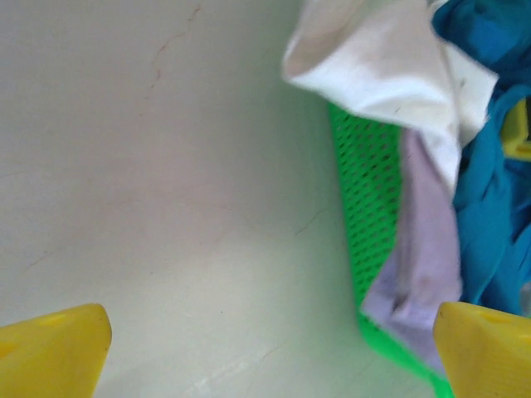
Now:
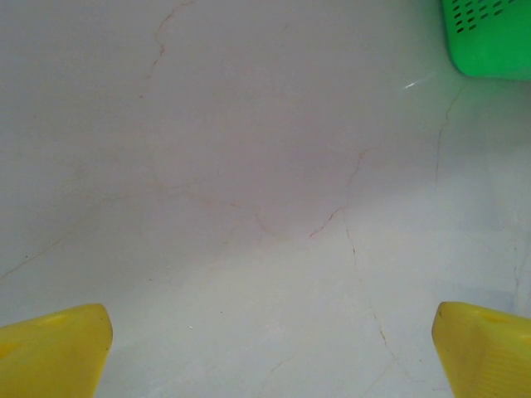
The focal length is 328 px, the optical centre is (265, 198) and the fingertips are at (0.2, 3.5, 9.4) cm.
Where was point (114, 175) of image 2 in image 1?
[117, 183]
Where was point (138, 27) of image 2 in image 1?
[138, 56]
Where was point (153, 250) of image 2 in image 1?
[152, 248]
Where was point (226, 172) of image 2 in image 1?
[217, 179]
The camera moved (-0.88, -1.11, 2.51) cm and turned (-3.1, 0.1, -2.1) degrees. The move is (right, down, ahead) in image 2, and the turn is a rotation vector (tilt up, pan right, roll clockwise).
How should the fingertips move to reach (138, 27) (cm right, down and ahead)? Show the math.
Match in image 1: (138, 56)
Lens distortion: small
Without the rotation = (138, 56) rotated by (3.1, -0.1, 2.1) degrees = (140, 30)
Shift in y = 30 - 27 = 3 px, too small to triangulate
Depth by eye ≈ 17.7 cm
Right of the camera ≈ -7.0 cm
Down from the camera ≈ -9.4 cm
Offset = (right, down, depth) - fingertips = (-7.0, -9.4, 17.7) - (0.2, 3.5, 9.4) = (-7.2, -12.9, 8.3) cm
Between the fingers? no
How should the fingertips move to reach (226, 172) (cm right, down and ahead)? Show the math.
Match in image 1: (217, 179)
Lens distortion: small
Without the rotation = (217, 179) rotated by (3.1, -0.1, 2.1) degrees = (217, 159)
Shift in y = 159 - 172 = -13 px
Pixels from centre = 159 - 198 = -39 px
Depth = (focal length × move down - pixels from centre × move ahead) / shift = (328 × (-1.11) - (-39) × 2.51) / (-13) = (-364.08 - (-97.89)) / (-13) = -266.19 / (-13) = 20.5 cm
Right of the camera = (x - centre x) × depth / focal length = (226 - 265) × 20.5 / 328 = -2.4 cm
Down from the camera = (y - centre y) × depth / focal length = (172 - 198) × 20.5 / 328 = -1.6 cm
Offset = (right, down, depth) - fingertips = (-2.4, -1.6, 20.5) - (0.2, 3.5, 9.4) = (-2.6, -5.1, 11.1) cm
Between the fingers? no
